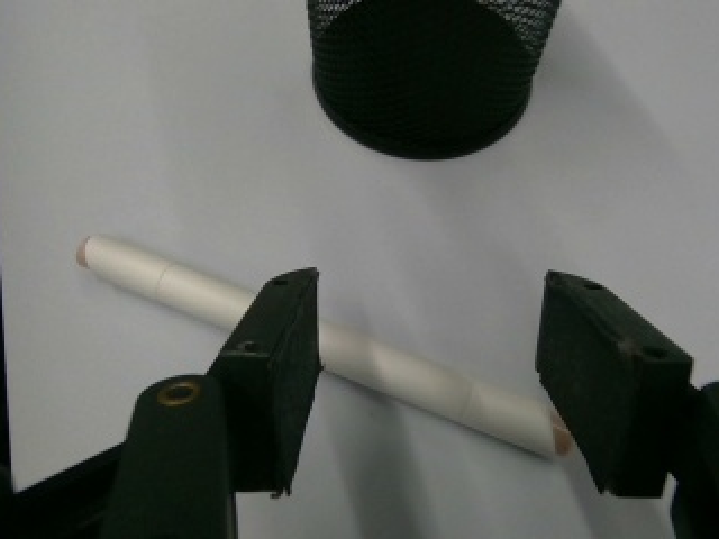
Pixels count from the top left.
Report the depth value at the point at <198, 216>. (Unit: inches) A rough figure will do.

6

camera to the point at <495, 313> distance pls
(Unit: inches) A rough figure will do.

6

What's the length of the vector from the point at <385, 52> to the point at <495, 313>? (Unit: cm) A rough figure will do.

8

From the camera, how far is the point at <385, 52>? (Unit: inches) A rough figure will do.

6

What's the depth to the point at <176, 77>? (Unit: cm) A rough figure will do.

19

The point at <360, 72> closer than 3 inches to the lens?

Nope

